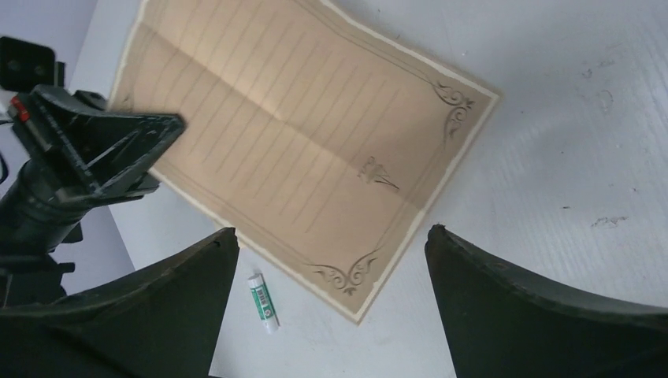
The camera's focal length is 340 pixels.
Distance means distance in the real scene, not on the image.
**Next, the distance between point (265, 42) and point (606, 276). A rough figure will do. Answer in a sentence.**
In the real scene, point (265, 42) and point (606, 276) are separated by 29 cm, point to point.

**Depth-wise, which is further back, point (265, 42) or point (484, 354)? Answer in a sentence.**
Comparing how far point (265, 42) and point (484, 354) are from the camera, the farther is point (265, 42).

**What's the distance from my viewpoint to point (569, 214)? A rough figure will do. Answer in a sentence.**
The distance between the lens and point (569, 214) is 23 cm.

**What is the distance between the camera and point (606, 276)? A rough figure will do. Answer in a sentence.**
From the lens, point (606, 276) is about 22 cm away.

